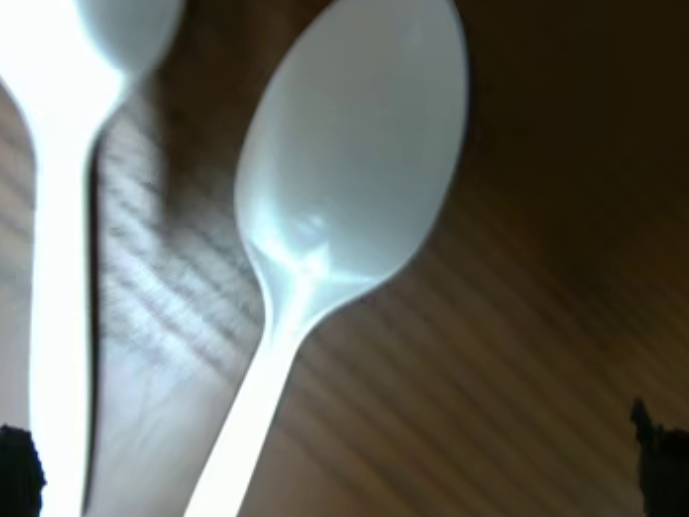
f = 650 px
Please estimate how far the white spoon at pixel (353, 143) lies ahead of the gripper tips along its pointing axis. 4.1cm
